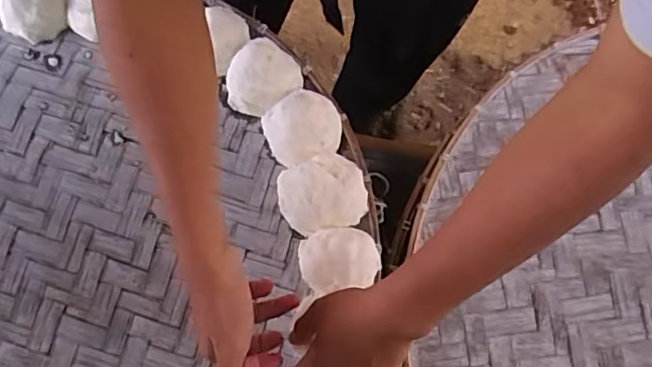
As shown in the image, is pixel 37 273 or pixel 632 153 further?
pixel 37 273

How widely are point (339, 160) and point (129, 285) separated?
0.27 meters

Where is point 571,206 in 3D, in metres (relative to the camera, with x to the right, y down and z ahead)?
(0.162, 0.015, 0.383)

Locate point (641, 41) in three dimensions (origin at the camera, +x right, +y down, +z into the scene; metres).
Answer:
(0.168, -0.075, 0.311)

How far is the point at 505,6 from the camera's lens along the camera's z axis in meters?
1.31

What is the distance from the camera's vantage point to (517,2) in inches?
51.68

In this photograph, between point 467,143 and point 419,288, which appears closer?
point 419,288

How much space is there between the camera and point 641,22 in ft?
1.01

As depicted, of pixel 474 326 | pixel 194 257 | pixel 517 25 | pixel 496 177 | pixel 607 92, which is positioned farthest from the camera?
pixel 517 25

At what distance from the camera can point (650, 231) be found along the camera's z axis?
2.115 ft

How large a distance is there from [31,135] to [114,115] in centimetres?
9.9

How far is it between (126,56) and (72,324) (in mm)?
360

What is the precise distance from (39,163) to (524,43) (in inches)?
42.73

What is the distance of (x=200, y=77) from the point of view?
45.6 centimetres

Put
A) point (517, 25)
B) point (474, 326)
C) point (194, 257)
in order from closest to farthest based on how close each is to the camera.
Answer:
point (194, 257), point (474, 326), point (517, 25)

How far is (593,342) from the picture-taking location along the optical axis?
0.63 m

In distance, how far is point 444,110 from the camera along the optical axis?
133.2cm

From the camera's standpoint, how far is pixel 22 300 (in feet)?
2.11

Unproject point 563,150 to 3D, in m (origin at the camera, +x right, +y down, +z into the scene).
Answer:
(0.154, -0.021, 0.376)

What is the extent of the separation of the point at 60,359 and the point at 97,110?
0.941 feet

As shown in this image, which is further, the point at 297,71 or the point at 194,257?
the point at 297,71

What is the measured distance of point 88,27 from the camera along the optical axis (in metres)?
0.70

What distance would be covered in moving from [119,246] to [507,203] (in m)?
0.44
